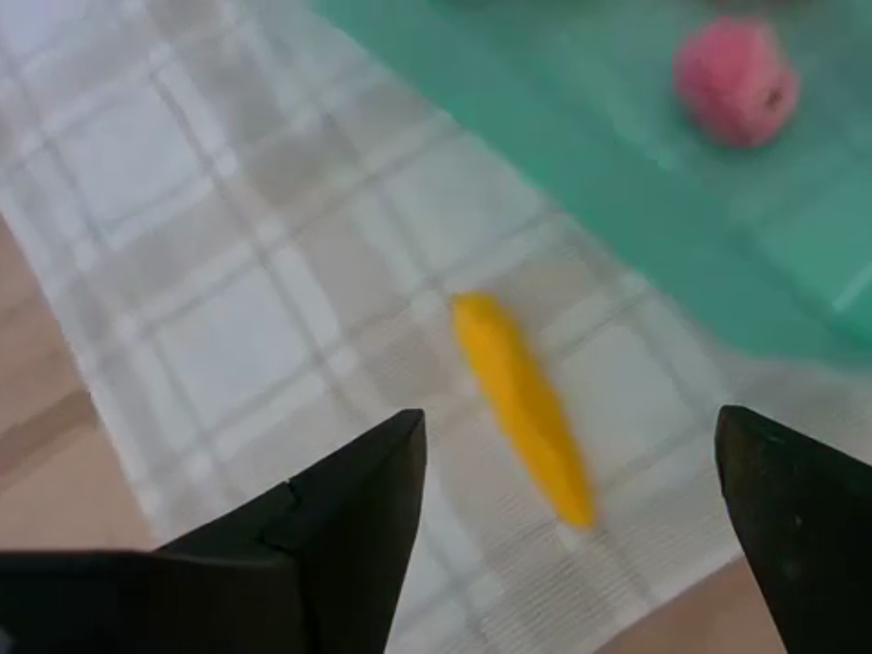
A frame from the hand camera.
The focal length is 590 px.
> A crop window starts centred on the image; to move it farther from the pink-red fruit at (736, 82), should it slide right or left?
Left.
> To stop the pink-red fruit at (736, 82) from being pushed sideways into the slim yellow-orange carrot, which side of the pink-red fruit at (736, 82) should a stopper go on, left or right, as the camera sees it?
Left.
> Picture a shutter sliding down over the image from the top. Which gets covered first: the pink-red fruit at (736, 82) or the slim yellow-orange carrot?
The pink-red fruit.
